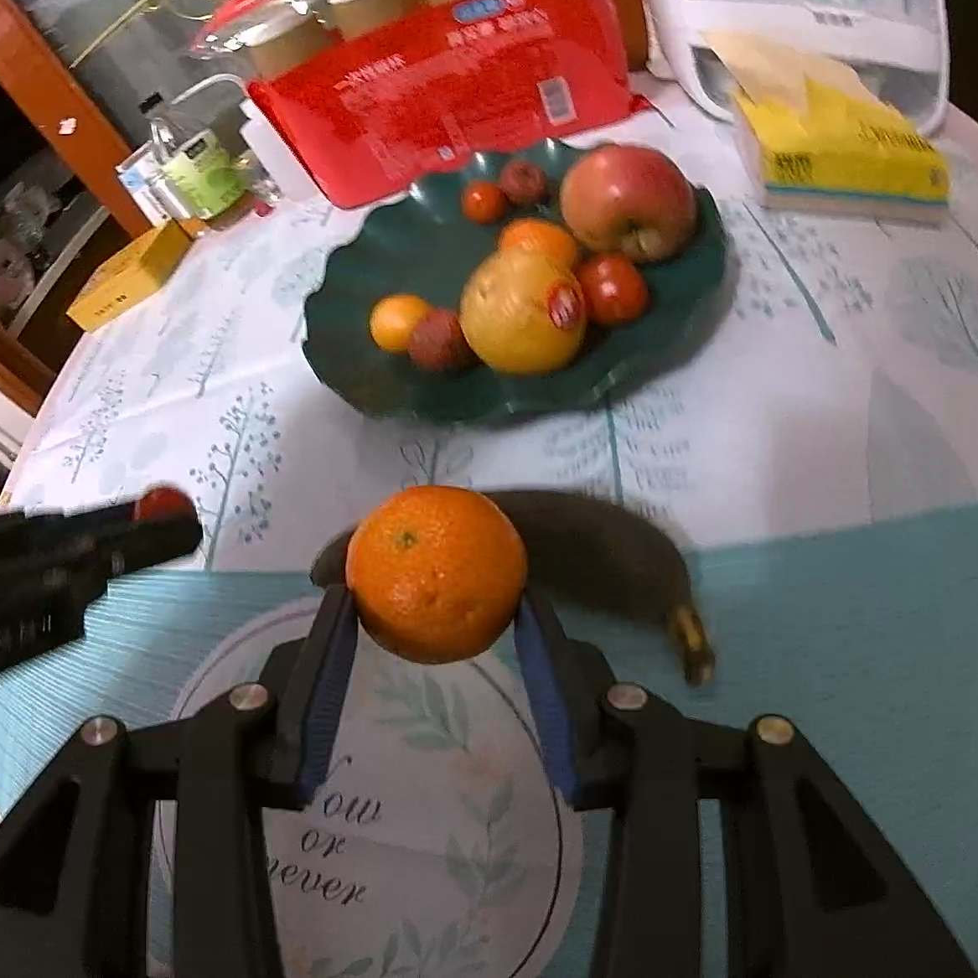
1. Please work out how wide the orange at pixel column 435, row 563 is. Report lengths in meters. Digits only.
0.041
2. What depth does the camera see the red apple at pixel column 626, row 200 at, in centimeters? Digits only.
19.9
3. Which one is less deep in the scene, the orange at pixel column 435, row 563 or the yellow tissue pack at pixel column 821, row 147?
orange
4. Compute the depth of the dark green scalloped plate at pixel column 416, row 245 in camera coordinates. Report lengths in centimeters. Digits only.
32.1
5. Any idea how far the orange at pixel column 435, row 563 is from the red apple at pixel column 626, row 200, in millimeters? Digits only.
189
